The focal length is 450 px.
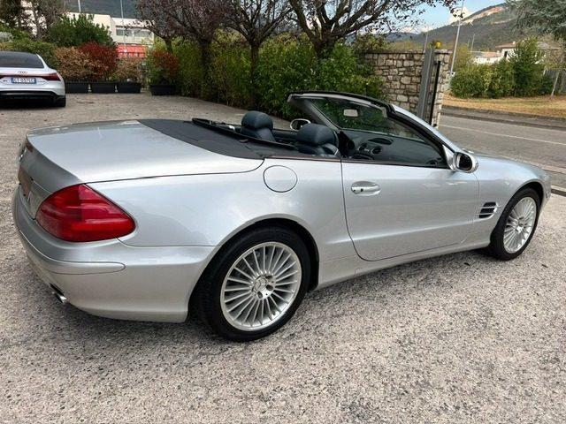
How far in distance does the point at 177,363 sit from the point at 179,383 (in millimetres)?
164

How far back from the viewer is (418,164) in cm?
306

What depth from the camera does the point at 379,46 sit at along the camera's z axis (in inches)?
446

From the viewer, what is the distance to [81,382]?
85.3 inches

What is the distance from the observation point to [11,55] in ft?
35.9

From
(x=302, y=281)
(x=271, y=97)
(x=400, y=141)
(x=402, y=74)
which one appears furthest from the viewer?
(x=271, y=97)

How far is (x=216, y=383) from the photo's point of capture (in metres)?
2.21

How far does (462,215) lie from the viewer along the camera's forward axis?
130 inches

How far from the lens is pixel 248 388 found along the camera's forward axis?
7.21ft

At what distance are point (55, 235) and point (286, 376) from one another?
1.32m

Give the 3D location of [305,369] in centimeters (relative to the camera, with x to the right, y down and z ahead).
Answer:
(12, 82, 236)

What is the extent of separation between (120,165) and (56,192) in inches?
12.3

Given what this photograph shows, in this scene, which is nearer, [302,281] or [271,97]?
[302,281]

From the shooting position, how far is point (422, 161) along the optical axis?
3.22 m

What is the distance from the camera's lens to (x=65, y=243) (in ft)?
6.81

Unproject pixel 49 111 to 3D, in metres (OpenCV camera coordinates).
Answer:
(-5.98, -2.57, 11.59)

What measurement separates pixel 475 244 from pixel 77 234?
2.88m

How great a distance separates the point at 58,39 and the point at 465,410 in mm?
25816

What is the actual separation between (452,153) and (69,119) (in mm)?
9685

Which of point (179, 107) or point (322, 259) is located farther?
point (179, 107)

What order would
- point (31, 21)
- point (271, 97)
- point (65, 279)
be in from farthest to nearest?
point (31, 21)
point (271, 97)
point (65, 279)

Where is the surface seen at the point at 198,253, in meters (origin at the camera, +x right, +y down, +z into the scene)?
(-0.41, 0.20, 2.17)

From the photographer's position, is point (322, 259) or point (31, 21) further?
point (31, 21)
